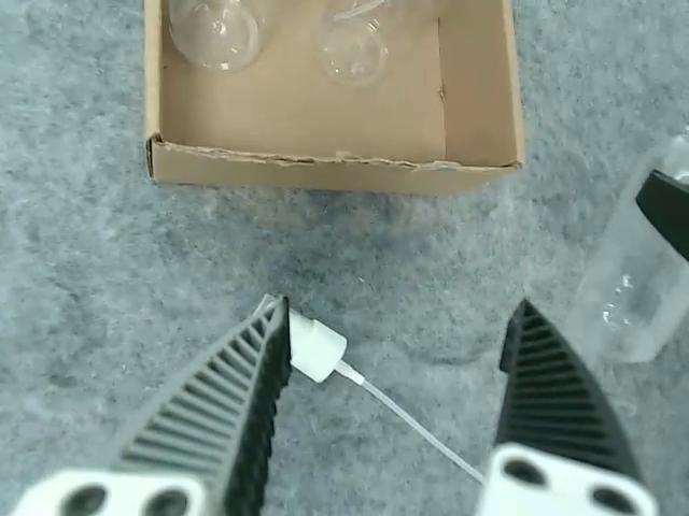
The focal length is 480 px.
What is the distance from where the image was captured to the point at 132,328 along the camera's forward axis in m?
0.21

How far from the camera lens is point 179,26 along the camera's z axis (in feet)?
0.77

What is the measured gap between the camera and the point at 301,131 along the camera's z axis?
9.80 inches

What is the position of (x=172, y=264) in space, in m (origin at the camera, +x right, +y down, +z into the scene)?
(-0.073, 0.001, 0.213)

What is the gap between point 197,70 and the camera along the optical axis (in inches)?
9.32

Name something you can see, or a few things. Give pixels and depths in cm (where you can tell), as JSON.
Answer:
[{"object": "carpet", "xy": [87, 270], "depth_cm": 20.4}, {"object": "box", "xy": [324, 173]}]

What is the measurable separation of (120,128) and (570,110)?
0.804ft

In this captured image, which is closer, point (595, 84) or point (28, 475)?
point (28, 475)

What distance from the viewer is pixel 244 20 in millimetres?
245

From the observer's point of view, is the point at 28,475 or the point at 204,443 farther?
the point at 28,475

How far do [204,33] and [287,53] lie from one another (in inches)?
1.66

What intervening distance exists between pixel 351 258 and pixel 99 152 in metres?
0.12

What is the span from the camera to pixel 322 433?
226 mm

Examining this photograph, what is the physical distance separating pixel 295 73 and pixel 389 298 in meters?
0.13

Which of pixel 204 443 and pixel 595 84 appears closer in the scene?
pixel 204 443

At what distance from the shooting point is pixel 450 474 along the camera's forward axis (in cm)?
24.1

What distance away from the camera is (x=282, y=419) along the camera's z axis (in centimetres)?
22.0

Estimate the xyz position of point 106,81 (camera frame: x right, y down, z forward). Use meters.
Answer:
(-0.102, -0.080, 0.214)
